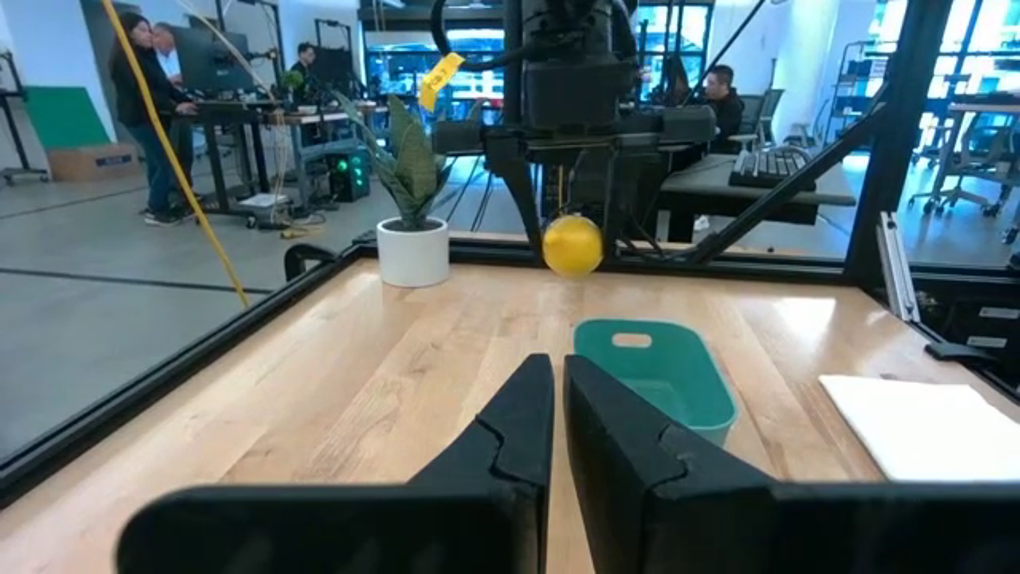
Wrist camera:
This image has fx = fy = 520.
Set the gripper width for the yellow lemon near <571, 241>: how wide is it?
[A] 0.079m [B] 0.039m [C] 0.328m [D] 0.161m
B
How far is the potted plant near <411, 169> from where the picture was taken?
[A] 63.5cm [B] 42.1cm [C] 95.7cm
A
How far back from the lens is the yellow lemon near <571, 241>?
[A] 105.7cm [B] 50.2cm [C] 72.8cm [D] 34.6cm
D
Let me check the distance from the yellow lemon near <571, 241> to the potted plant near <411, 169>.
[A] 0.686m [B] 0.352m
B
